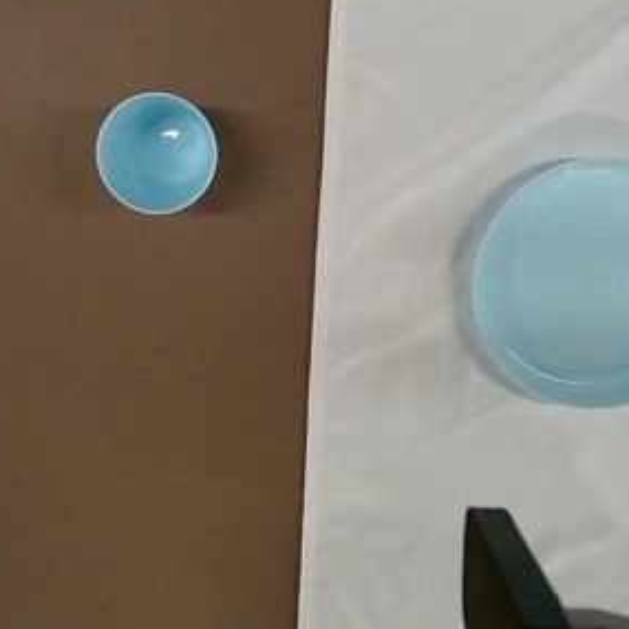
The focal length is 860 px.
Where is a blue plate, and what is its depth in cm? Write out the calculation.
Pixel: (599, 281)
Endpoints: (599, 160), (599, 407)
Size in pixels = 407 − 160 = 247 px
Real size ≈ 18.4 cm
Depth = focal length × real size / size in pixels = 860 × 18.4 / 247 = 64.1 cm
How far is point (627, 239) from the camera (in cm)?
62.3
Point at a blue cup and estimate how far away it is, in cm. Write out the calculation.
Pixel: (155, 151)
Endpoints: (157, 93), (157, 215)
Size in pixels = 215 − 93 = 122 px
Real size ≈ 8.5 cm
Depth = focal length × real size / size in pixels = 860 × 8.5 / 122 = 59.9 cm
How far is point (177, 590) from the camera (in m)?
0.668
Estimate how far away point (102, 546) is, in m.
0.663
